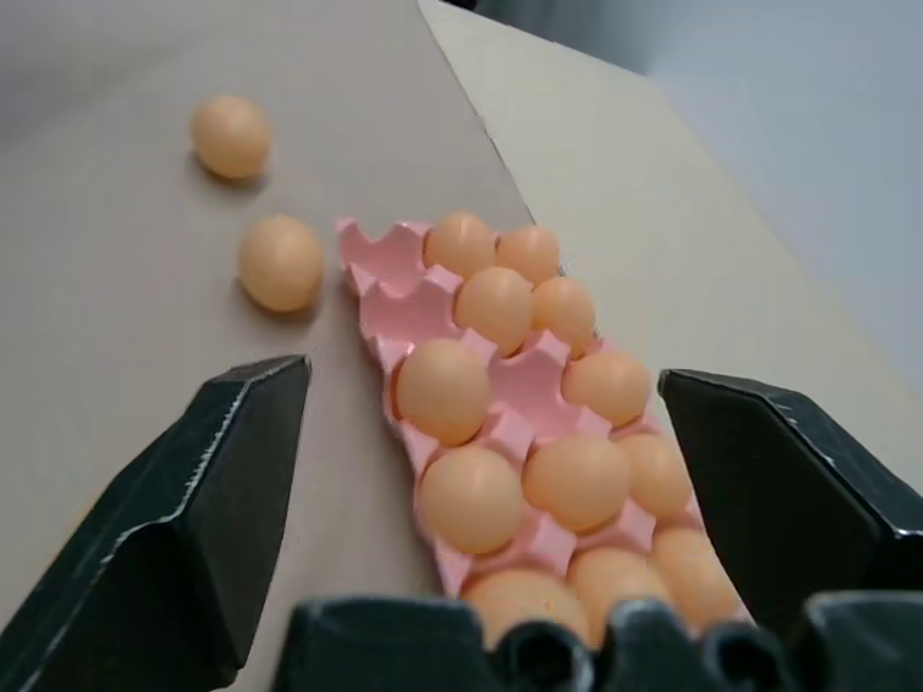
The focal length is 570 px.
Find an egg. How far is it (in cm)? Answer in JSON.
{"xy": [280, 255], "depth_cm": 25.0}
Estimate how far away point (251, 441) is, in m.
0.071
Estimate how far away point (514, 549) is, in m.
0.203
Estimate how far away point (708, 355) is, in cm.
41.1
